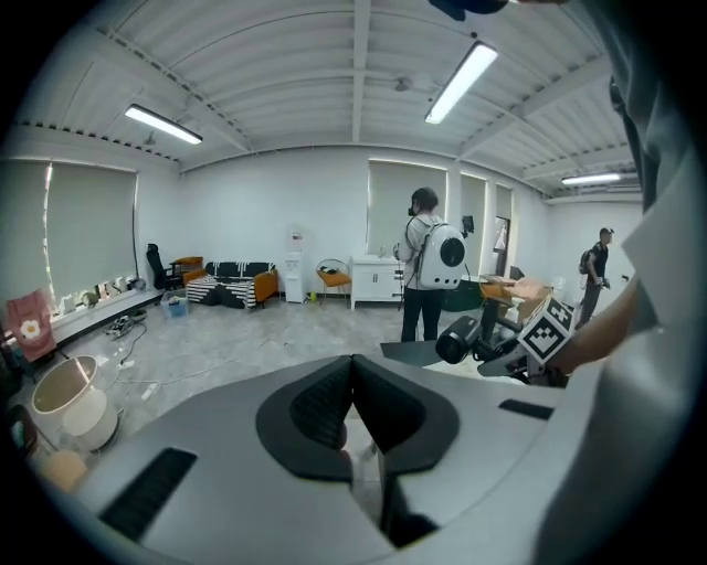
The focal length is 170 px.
The distance from the camera to the hair dryer seen at (x=460, y=340) comes out to 28 cm.
From the lens, the spot at (x=439, y=177) is about 265 cm away.
The 3D distance between the spot at (x=338, y=144) and the spot at (x=439, y=177) comes to 192 cm.
The real-world distance between the hair dryer seen at (x=460, y=340) and the spot at (x=438, y=273) is approximately 84 cm.
Out of the spot at (x=338, y=144) and the spot at (x=438, y=273), closest to the camera is the spot at (x=438, y=273).
As the crow flies, the spot at (x=478, y=217) to the spot at (x=276, y=246) is 400 cm.
Along the camera's viewing axis, the spot at (x=265, y=173) is 247 cm out.
The spot at (x=403, y=129) appears at a camera distance of 201 cm.
